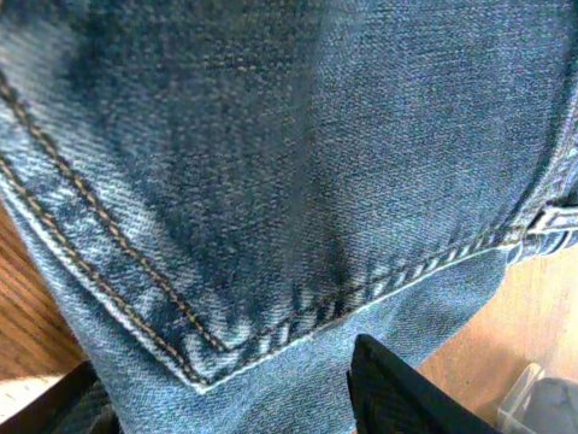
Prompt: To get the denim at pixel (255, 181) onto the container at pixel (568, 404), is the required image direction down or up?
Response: Down

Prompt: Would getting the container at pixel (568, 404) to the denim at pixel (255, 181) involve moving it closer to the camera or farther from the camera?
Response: Closer

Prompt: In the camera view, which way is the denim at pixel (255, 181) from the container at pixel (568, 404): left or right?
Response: Left

